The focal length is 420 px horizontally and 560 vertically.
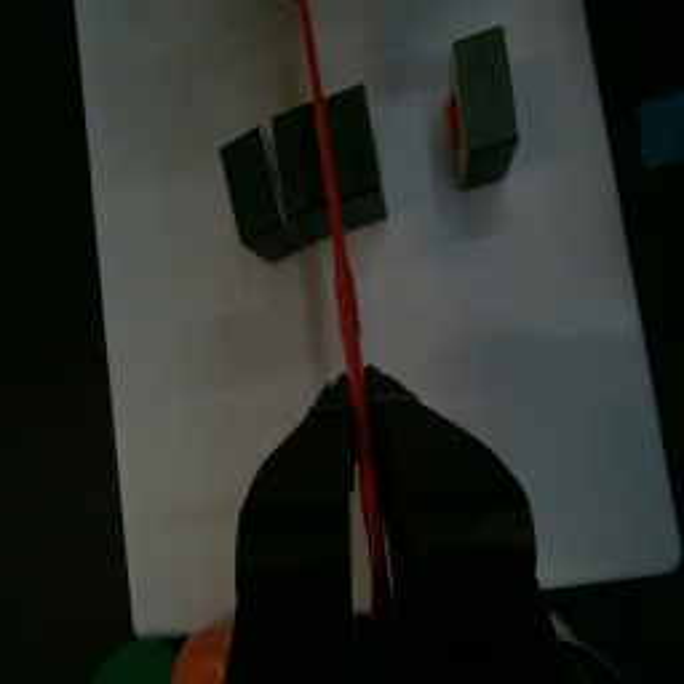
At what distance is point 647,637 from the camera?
0.595 ft

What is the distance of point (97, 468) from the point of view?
0.244m

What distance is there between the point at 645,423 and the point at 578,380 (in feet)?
0.101

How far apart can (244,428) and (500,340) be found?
0.446 feet

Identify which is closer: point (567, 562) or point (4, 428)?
point (567, 562)

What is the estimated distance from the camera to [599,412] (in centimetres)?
19.0

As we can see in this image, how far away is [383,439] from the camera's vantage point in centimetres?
10.1

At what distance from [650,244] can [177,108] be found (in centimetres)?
25.4

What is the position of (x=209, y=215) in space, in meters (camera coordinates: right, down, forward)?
(-0.076, -0.054, 0.236)

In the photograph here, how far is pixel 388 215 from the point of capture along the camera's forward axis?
214mm

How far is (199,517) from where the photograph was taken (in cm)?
22.8

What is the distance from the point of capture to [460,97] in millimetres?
173

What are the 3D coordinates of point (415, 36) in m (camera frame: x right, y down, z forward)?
(0.037, -0.120, 0.216)

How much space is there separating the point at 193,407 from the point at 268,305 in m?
0.060

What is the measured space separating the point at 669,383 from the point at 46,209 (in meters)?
0.349

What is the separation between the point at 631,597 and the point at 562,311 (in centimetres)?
9.9

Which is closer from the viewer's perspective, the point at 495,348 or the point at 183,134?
the point at 495,348

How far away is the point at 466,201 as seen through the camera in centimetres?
20.7

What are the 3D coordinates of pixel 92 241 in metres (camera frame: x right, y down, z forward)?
(-0.154, -0.046, 0.252)

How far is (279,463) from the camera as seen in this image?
0.086m

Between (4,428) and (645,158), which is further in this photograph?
(4,428)
